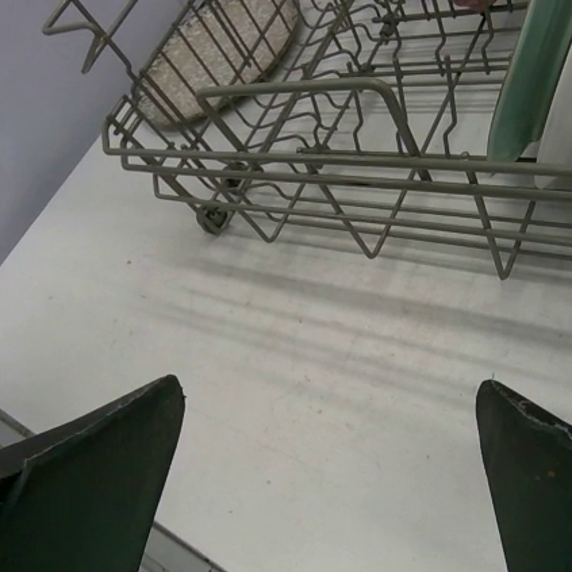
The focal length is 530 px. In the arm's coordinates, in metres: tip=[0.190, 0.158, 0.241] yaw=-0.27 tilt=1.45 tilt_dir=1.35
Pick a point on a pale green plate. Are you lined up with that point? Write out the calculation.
Pale green plate: pixel (553, 19)
Where the gripper would land, going straight down: (487, 539)
Offset right in the image ≈ 0.095 m
Offset up in the image ≈ 0.200 m
Image right, in the arm's axes = (cos(yaw), sin(yaw)) = (cos(-0.27), sin(-0.27)) = (0.964, -0.267)
Image up, in the arm's axes = (-sin(yaw), cos(yaw)) = (0.267, 0.964)
Move = offset right * image right + offset up * image up = 0.095 * (0.964, -0.267) + 0.200 * (0.267, 0.964) = (0.145, 0.167) m
Goal = tip + move = (0.190, 0.158) + (0.145, 0.167) = (0.335, 0.325) m
Distance to move = sqrt(0.145^2 + 0.167^2) = 0.221 m
Lined up (within 0.02 m)? 0.221 >= 0.02, so no
